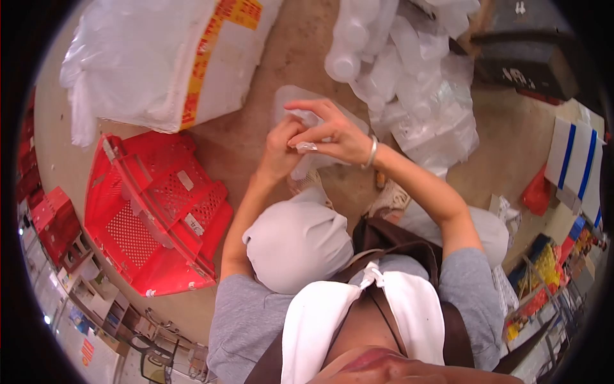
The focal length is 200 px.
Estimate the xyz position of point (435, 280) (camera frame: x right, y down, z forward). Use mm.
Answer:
(163, 128, 213)

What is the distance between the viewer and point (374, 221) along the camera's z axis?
14.97 inches

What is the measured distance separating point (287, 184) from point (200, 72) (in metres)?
0.408

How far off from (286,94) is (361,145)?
247 millimetres

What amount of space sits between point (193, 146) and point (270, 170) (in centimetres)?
38.9

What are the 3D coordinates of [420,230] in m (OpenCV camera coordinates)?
(0.243, 0.098, 0.410)

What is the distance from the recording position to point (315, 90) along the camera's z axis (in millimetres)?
465

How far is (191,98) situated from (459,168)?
2.584 feet

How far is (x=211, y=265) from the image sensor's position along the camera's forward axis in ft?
1.316

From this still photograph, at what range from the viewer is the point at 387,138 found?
1.774 feet

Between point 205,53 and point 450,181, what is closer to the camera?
point 205,53

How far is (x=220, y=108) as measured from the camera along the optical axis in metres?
0.325

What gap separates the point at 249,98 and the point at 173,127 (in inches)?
11.90

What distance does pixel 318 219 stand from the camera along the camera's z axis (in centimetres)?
24.6

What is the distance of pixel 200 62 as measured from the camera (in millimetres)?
193

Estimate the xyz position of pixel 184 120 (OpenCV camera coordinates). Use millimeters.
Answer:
(-189, -96, 221)

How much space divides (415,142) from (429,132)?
0.186 feet

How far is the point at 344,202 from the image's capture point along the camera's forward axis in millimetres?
631

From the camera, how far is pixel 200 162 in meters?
0.548
